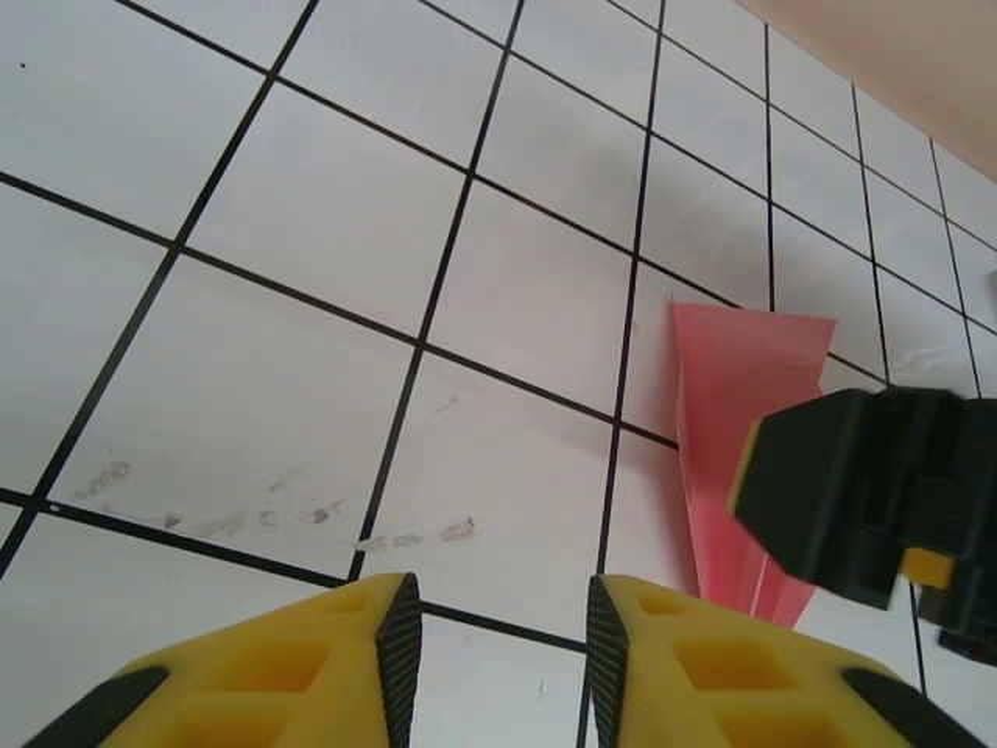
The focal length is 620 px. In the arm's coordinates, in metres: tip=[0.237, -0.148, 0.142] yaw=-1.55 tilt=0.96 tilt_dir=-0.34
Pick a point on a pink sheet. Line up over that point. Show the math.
Pink sheet: pixel (750, 365)
Going straight down, the gripper lands at: (319, 624)
Error right in the image ≈ 0.211 m
Error up in the image ≈ 0.134 m
Image right, in the arm's axes = (cos(yaw), sin(yaw)) = (cos(-1.55), sin(-1.55)) = (0.021, -1.000)
Image up, in the arm's axes = (-sin(yaw), cos(yaw)) = (1.000, 0.021)
Move = error right · image right + error up · image up = 0.211 · (0.021, -1.000) + 0.134 · (1.000, 0.021) = (0.138, -0.208) m
Goal = tip + move = (0.237, -0.148) + (0.138, -0.208) = (0.375, -0.356) m
Length of the move = √(0.138² + (-0.208)²) = 0.250 m
Lined up to begin with (within 0.02 m)? 0.250 ≥ 0.02, so no
